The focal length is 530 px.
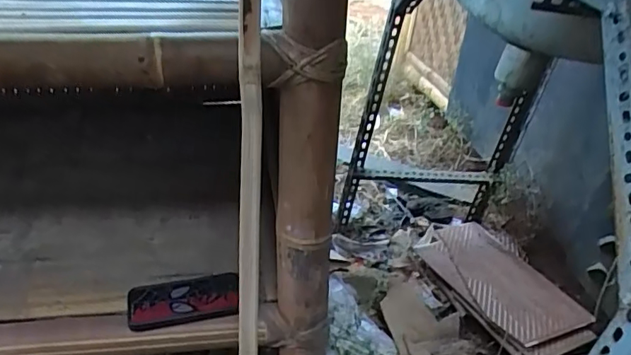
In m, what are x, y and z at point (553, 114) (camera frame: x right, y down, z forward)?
(0.577, -0.152, 1.295)

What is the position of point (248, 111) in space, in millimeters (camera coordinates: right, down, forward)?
(-74, -73, 590)

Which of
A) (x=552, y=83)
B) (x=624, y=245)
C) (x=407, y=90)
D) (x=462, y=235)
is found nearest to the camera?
(x=624, y=245)

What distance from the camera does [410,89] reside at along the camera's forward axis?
218.1 centimetres

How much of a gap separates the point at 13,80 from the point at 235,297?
41.4 centimetres

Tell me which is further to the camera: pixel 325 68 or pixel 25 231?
pixel 25 231

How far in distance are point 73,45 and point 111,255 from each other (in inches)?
16.63

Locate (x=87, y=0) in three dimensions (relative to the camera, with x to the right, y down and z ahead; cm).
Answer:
(-32.1, -24.9, 74.5)

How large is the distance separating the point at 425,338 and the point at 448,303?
126 millimetres

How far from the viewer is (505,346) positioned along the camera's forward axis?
1.105 m

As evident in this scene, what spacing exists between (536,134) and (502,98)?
39.1cm

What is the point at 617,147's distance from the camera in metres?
0.495

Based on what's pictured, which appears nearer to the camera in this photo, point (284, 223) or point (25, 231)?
point (284, 223)

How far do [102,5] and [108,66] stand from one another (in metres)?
0.194

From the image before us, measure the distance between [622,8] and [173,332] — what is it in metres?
0.673

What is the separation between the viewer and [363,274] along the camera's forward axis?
3.957ft

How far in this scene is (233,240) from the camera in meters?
0.918

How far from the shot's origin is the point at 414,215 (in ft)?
4.965

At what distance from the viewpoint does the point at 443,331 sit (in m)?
1.156

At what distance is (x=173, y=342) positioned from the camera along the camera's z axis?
2.493 feet

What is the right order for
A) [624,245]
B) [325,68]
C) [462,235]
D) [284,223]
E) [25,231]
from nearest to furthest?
1. [624,245]
2. [325,68]
3. [284,223]
4. [25,231]
5. [462,235]

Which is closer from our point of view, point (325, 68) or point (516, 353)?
point (325, 68)

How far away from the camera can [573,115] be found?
4.158 ft
